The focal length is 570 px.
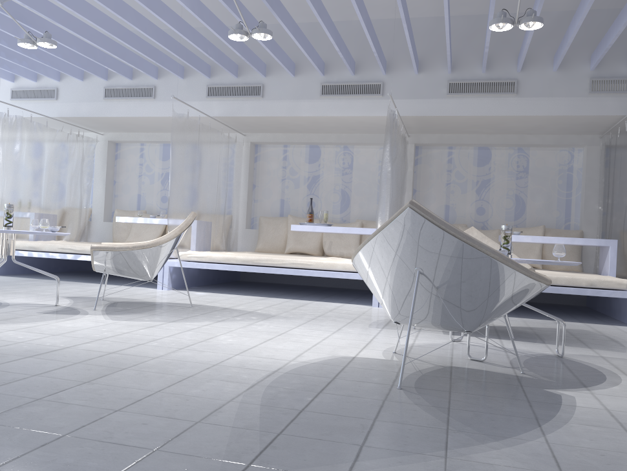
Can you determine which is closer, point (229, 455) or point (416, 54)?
point (229, 455)

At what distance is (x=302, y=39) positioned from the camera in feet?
18.4

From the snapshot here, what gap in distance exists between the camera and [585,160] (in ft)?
22.2

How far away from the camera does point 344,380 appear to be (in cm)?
236

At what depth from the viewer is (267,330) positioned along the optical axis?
3.55 m

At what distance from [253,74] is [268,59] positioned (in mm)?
249

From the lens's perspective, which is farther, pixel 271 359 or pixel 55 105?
pixel 55 105

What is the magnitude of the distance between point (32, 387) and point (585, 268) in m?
6.29

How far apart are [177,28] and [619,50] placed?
435 cm

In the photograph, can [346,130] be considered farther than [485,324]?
Yes

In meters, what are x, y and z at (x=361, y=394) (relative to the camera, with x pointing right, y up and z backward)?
(0.18, -0.60, -2.16)

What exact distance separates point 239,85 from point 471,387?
522 cm

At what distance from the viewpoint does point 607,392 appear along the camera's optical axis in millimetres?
2414

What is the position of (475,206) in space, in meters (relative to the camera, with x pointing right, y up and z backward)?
(2.04, 0.37, -7.23)

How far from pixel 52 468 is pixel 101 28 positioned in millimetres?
4914

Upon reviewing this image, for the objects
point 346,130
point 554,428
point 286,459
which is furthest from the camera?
point 346,130

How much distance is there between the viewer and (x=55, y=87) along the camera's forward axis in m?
7.39

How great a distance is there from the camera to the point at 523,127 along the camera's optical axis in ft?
21.5

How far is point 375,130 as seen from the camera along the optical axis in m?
7.14

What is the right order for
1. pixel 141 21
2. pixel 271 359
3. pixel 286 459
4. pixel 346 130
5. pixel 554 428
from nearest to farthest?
pixel 286 459 → pixel 554 428 → pixel 271 359 → pixel 141 21 → pixel 346 130

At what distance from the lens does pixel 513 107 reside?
19.7ft

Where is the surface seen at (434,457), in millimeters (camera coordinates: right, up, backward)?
(325, -599, -1543)

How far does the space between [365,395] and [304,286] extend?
17.1 ft
